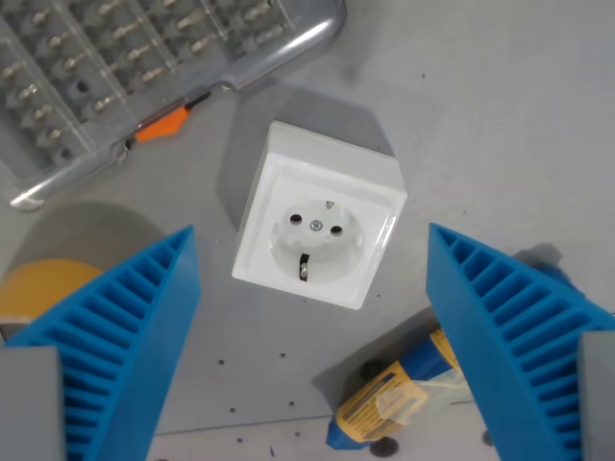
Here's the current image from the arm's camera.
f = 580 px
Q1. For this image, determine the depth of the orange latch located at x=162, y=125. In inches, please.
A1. Close to 10.0 inches.

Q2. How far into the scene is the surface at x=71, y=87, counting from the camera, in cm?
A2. It's about 24.9 centimeters away.

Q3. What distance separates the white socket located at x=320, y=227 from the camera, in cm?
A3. It's 26.1 centimeters away.

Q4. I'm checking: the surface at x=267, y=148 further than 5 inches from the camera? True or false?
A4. True

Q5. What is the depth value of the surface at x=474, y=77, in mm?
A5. Its depth is about 265 millimeters.

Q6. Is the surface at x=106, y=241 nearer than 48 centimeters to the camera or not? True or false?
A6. True

